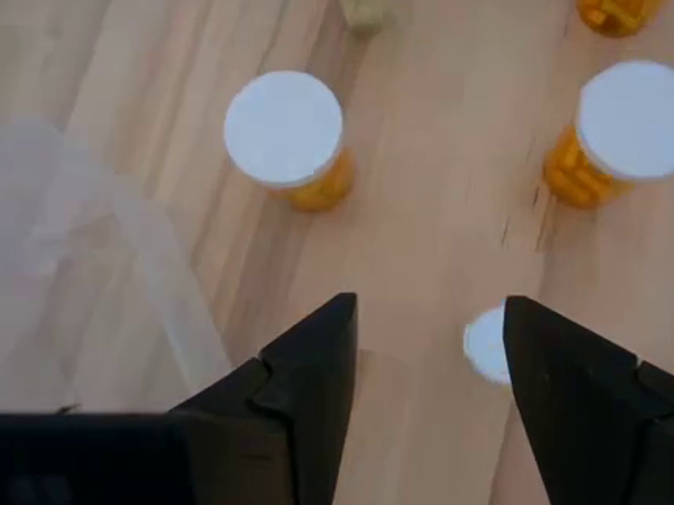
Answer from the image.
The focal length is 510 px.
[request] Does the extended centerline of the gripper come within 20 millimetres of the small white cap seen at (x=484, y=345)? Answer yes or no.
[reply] No.
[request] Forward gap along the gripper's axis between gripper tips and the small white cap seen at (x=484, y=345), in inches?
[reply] 2.3 inches.
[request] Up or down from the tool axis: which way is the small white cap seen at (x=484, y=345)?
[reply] Down.
